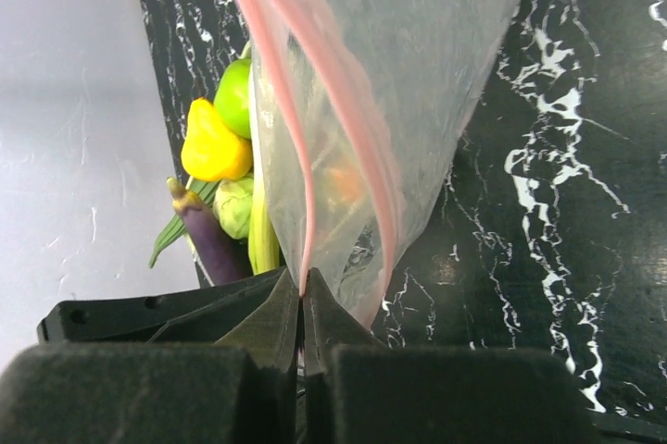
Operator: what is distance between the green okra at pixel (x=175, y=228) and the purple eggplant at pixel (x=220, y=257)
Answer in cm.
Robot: 11.7
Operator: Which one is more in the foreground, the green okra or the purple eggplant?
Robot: purple eggplant
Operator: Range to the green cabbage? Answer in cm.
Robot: 44.7
